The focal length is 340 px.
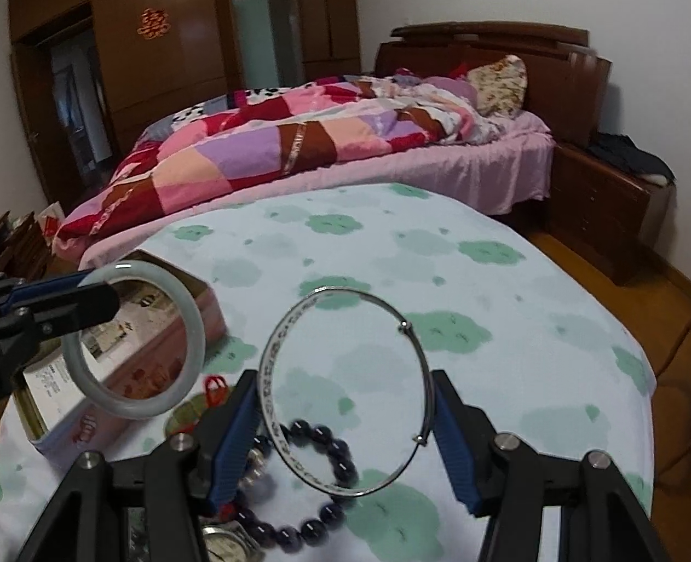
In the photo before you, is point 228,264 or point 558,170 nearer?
point 228,264

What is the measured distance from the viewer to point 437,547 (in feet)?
0.419

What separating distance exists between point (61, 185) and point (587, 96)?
4295mm

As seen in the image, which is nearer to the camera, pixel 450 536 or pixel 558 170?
pixel 450 536

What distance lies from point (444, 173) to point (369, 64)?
8.741 ft

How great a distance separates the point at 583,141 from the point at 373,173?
3.458 feet

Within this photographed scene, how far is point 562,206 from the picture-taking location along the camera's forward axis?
50.21 inches

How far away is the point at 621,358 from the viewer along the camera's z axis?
0.195 meters

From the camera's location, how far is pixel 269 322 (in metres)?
0.280

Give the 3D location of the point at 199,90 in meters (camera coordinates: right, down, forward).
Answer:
(-1.369, -1.810, 2.585)

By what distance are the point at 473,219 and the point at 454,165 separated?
0.805 meters

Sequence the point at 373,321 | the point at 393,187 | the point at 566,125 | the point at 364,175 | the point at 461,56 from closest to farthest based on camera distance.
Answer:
1. the point at 373,321
2. the point at 393,187
3. the point at 364,175
4. the point at 566,125
5. the point at 461,56

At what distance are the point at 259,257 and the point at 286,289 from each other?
0.068 meters

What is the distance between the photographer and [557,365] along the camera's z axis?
0.205 metres

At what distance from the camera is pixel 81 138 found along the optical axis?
3033 millimetres

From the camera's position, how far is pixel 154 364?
0.210 meters

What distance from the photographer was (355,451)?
0.603 feet

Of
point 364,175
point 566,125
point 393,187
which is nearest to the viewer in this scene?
point 393,187

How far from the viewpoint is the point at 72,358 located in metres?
0.111

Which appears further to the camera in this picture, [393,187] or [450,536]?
[393,187]

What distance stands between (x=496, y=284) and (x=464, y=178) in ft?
3.116

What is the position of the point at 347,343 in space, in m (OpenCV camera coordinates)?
(0.001, 0.048, 0.255)

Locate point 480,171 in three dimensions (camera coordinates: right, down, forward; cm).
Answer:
(49.8, -40.5, 112.5)
